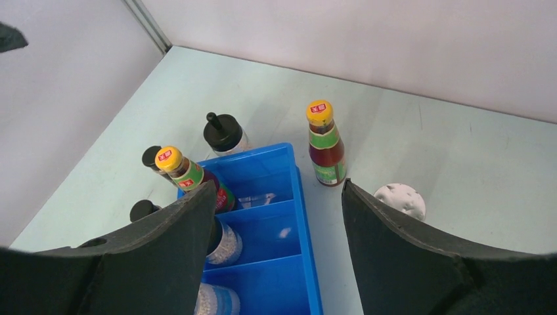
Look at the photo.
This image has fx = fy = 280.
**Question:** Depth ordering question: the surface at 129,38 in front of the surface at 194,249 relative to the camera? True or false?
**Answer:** False

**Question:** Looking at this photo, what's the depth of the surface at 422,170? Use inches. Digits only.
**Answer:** 18.6

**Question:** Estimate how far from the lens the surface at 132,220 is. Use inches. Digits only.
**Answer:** 17.0

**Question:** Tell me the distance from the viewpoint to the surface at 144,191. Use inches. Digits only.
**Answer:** 23.1

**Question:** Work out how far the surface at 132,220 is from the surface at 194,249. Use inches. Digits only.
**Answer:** 15.0

